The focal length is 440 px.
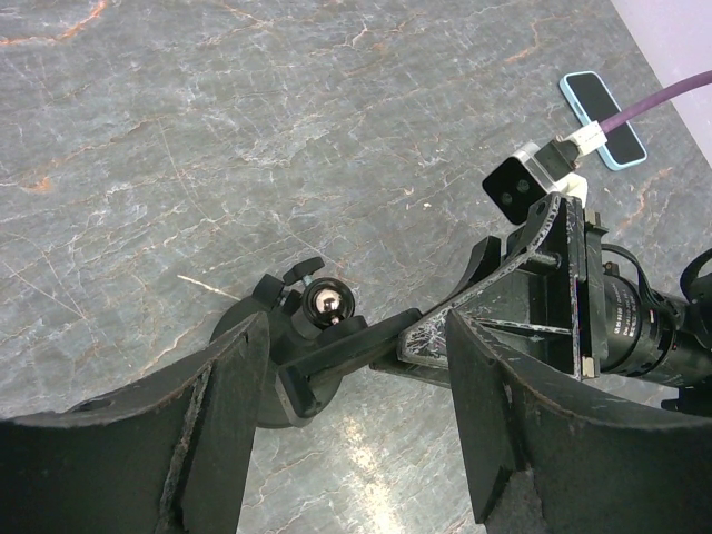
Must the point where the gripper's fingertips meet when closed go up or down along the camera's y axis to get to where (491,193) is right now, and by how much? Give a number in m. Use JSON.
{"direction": "up", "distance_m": 0.071}

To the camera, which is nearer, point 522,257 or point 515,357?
point 515,357

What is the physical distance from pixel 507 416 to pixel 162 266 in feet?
1.12

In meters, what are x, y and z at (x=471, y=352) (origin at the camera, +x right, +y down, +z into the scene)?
(0.028, 0.022, 0.114)

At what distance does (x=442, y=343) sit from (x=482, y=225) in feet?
1.02

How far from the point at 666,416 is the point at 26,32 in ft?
1.77

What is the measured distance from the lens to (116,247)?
357 millimetres

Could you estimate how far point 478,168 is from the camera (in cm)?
50.6

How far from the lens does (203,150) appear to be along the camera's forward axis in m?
0.41

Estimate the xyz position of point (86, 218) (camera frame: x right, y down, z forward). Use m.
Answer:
(-0.229, -0.041, 0.358)

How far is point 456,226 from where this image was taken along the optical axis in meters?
0.47

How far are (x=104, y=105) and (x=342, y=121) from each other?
22.7 centimetres

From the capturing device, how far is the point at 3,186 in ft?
1.14

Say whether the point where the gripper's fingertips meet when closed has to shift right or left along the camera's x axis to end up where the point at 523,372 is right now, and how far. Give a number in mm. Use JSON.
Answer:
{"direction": "right", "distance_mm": 36}

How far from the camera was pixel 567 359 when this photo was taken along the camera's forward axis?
19.8 cm

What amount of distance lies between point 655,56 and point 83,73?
2.672 ft

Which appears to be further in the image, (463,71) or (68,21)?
(463,71)

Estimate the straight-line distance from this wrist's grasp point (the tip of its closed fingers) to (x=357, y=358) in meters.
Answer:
0.05

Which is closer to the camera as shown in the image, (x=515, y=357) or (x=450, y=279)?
(x=515, y=357)

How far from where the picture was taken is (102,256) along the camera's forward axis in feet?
1.15

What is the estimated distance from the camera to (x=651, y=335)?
0.23 metres

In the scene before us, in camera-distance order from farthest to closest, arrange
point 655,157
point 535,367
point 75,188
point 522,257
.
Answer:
point 655,157
point 75,188
point 522,257
point 535,367

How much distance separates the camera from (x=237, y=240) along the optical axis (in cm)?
39.0

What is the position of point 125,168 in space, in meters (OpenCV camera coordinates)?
(-0.209, -0.088, 0.381)

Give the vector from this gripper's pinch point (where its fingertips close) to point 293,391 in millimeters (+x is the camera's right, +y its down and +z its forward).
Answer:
(-28, 34, 39)

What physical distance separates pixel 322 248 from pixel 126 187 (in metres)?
0.18

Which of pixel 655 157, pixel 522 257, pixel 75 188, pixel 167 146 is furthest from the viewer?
pixel 655 157
